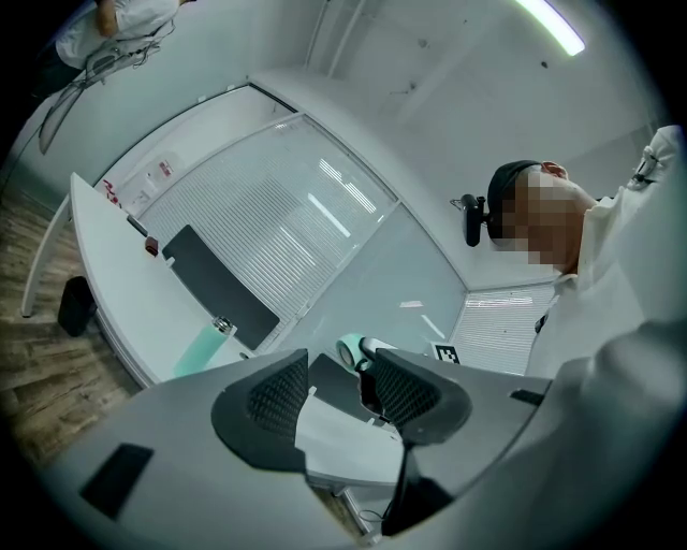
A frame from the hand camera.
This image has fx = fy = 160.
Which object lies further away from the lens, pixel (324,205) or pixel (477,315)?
Pixel (477,315)

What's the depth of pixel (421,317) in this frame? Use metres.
1.25 m

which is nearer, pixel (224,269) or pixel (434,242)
Pixel (224,269)

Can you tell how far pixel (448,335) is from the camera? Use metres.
1.35 m

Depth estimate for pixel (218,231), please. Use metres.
0.82 m

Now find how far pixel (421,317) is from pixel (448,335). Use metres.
0.44 m

